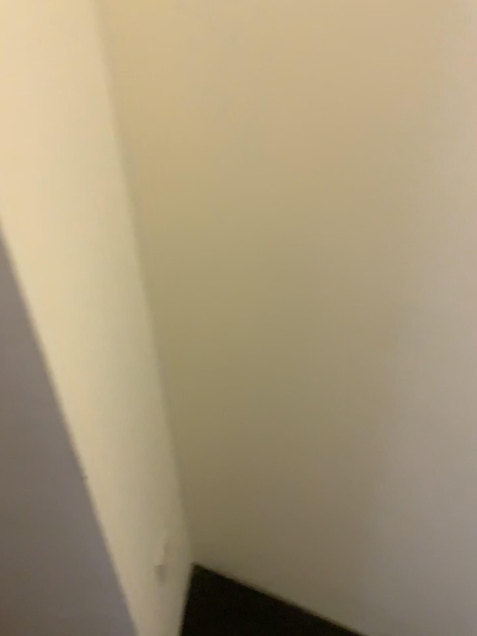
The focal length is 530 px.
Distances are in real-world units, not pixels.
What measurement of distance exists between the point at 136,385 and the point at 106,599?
1.21ft

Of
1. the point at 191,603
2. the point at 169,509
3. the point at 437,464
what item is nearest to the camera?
the point at 437,464

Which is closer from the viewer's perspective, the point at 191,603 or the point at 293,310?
the point at 293,310

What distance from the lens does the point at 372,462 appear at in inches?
39.0

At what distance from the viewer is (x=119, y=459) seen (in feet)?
2.88

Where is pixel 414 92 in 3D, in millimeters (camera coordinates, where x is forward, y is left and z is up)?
(620, -209, 258)

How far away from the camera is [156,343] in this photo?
1072mm

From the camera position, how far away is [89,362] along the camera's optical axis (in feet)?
2.31

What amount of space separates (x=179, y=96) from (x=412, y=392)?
0.58 meters

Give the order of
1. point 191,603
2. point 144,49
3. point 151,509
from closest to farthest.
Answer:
1. point 144,49
2. point 151,509
3. point 191,603

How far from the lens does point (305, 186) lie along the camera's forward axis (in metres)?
0.75

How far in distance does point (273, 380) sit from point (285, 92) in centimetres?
51

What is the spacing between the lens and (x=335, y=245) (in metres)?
0.78

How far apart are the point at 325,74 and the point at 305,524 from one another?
0.95 m

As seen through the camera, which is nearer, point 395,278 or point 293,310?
point 395,278

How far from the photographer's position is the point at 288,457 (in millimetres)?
1093

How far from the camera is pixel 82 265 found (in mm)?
699

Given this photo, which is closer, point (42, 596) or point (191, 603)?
point (42, 596)

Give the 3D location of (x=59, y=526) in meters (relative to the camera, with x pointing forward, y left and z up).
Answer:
(0.79, 0.27, -0.32)

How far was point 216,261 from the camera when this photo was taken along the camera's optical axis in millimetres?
893

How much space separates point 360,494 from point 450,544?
188 millimetres

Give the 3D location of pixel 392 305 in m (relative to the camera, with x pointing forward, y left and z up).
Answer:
(0.79, -0.23, 0.01)

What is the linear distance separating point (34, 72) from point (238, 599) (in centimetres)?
138
